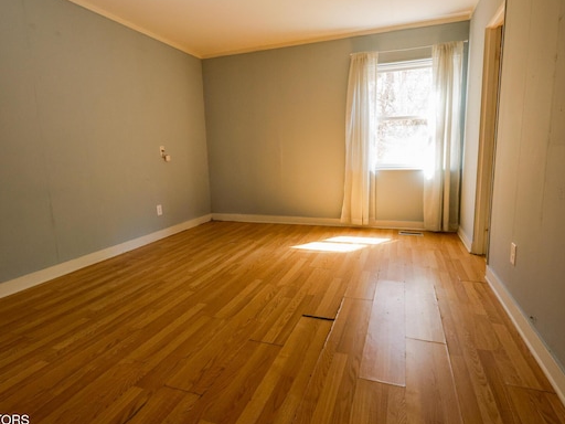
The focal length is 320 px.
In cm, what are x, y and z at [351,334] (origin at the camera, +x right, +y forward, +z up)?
(40, 188, -71)

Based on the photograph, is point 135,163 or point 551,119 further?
point 135,163

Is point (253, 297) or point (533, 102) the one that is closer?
point (533, 102)

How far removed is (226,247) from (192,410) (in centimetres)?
238

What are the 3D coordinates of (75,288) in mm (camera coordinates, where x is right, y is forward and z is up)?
(-1693, 2636, -625)

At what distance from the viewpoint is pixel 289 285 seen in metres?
2.59

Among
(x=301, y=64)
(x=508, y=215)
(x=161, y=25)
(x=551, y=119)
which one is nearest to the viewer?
(x=551, y=119)

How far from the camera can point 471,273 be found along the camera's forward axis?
2.72m

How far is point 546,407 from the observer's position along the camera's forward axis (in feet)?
4.28

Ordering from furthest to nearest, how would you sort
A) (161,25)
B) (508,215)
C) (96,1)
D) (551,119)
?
(161,25) → (96,1) → (508,215) → (551,119)

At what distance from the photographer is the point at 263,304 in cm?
227

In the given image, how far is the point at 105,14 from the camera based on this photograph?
128 inches

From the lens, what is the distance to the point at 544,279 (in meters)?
1.56

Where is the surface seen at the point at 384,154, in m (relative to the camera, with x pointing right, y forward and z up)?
(1.36, 4.25, 0.77)

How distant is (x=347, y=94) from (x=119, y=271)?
338 centimetres

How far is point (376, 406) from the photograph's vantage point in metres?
1.33

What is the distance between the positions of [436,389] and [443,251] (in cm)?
219

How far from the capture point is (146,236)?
3.89 m

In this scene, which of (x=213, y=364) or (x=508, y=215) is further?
(x=508, y=215)

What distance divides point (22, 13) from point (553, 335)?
13.4 ft

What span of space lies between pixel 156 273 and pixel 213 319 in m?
1.11

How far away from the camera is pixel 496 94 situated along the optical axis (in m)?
2.80

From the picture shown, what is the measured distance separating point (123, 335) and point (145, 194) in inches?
88.5
